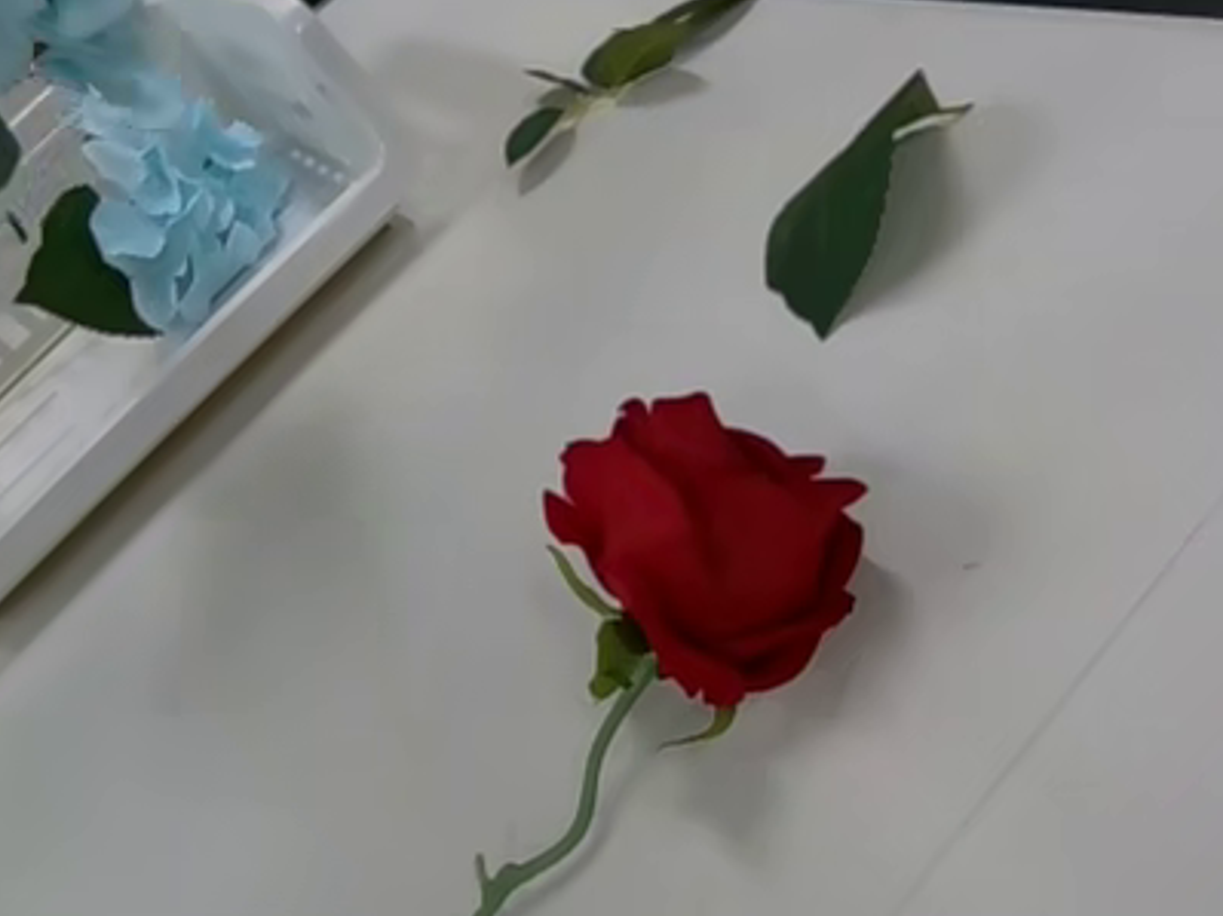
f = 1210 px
(1) If the only one of the red rose located at (727, 565) and the blue flower located at (182, 209) left unmoved is the one nearest the lens, is the red rose located at (727, 565) left unmoved?
Solution: yes
(2) Suppose someone at the camera is told the red rose located at (727, 565) is leftward of the blue flower located at (182, 209). Were they told the truth?
Solution: no
(3) From the viewpoint of someone looking back toward the camera, is the red rose located at (727, 565) left of the blue flower located at (182, 209)?
Solution: yes
(4) Suppose we store range-from-camera for the blue flower located at (182, 209) and the red rose located at (727, 565). Which gets the minimum of the two ranges, the blue flower located at (182, 209) or the red rose located at (727, 565)?
Solution: the red rose
